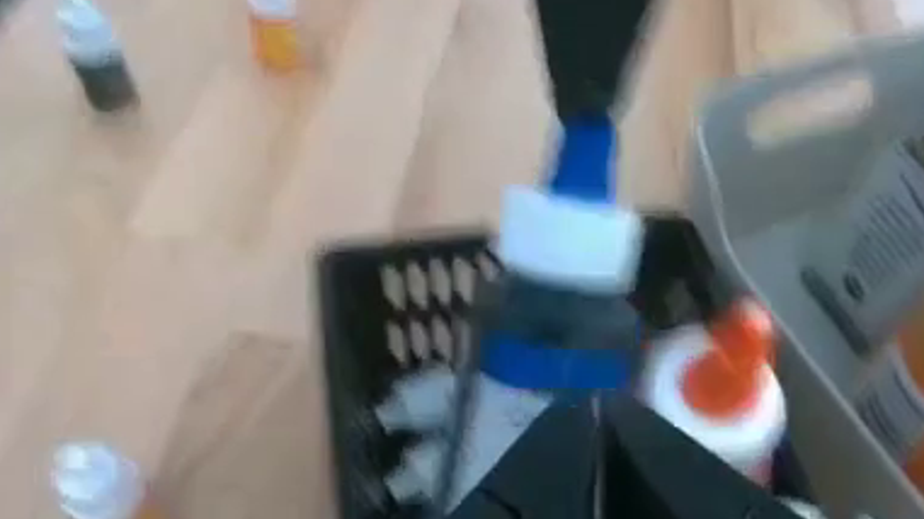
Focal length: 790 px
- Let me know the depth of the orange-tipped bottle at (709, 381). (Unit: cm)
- 15.0cm
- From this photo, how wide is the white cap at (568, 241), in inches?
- 0.6in
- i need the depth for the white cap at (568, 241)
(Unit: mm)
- 147mm
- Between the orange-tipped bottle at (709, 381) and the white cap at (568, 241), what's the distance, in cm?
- 3.8cm
